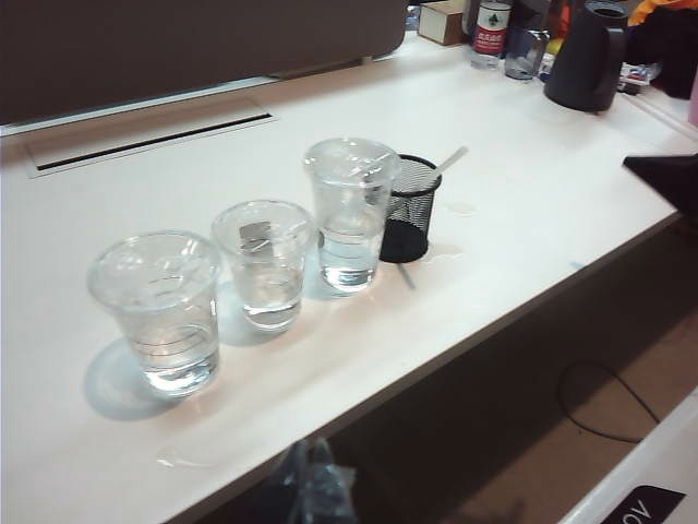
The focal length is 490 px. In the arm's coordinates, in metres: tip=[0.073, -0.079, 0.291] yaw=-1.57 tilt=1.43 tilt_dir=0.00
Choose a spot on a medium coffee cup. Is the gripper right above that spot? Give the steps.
Medium coffee cup: at (164, 312)
Going straight down, the gripper lands: below the picture
Offset right in the picture ≈ -0.130 m
Offset up in the picture ≈ 0.208 m
Picture right, in the arm's axes = (cos(yaw), sin(yaw)) = (cos(-1.57), sin(-1.57)) = (0.001, -1.000)
Picture up, in the arm's axes = (-sin(yaw), cos(yaw)) = (1.000, 0.001)
Move = offset right × picture right + offset up × picture up = -0.130 × (0.001, -1.000) + 0.208 × (1.000, 0.001) = (0.208, 0.130) m
New position = tip + move = (0.073, -0.079) + (0.208, 0.130) = (0.281, 0.051) m
Distance to move = √(0.208² + 0.130²) = 0.245 m
Lined up (within 0.02 m)? 0.245 ≥ 0.02, so no
